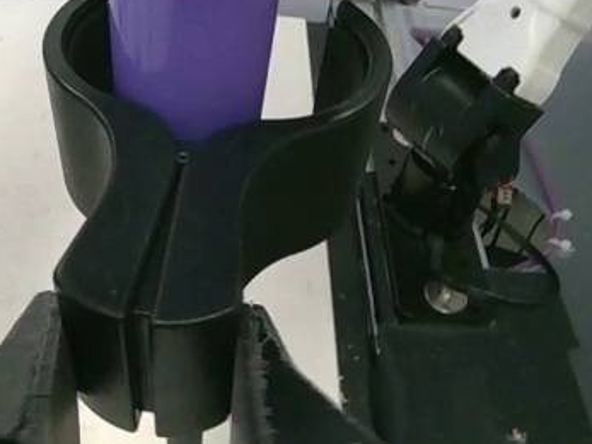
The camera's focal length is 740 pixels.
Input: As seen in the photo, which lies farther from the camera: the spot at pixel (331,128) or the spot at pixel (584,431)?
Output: The spot at pixel (584,431)
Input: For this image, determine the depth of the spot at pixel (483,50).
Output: About 47.8 centimetres
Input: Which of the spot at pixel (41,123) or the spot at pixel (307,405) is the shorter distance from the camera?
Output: The spot at pixel (307,405)
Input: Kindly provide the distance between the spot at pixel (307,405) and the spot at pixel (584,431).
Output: About 45.8 centimetres
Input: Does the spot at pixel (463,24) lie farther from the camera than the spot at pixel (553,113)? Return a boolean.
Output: False
